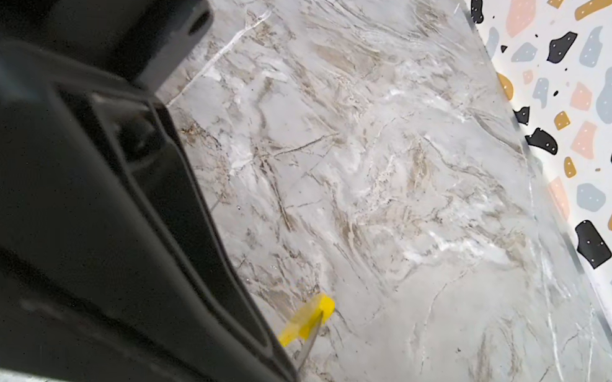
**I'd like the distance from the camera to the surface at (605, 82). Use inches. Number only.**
21.7

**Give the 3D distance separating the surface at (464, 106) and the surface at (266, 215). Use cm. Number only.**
35.0

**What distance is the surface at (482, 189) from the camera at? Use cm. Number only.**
53.4

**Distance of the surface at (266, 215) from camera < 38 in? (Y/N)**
Y

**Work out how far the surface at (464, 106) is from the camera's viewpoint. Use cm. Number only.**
60.3

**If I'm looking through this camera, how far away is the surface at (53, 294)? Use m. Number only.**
0.066

